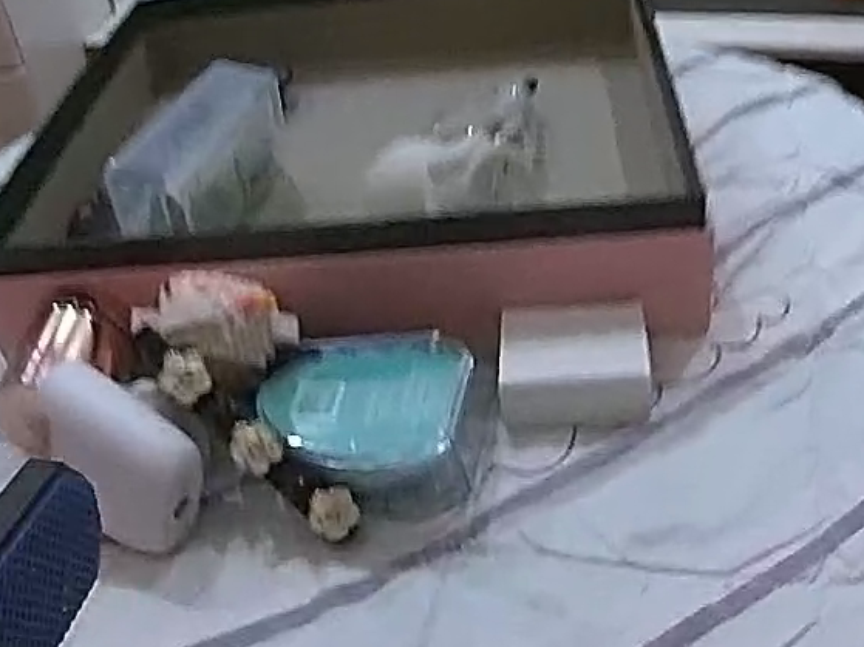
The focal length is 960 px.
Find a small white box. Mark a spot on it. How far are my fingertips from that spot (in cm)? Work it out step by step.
Where the fingertips would meet: pixel (498, 467), depth ≈ 12.9 cm
Small white box: pixel (572, 369), depth ≈ 30.3 cm
Forward = object depth - fingertip depth = 30.3 - 12.9 = 17.4 cm
Right of the fingertips ≈ 2.5 cm
Down from the fingertips ≈ 1.7 cm
Straight-line distance = √(forward² + right² + down²) = √(17.4² + 2.5² + 1.7²) = 17.7 cm
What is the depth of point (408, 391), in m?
0.293
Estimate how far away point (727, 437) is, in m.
0.297
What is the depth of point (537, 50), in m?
0.519
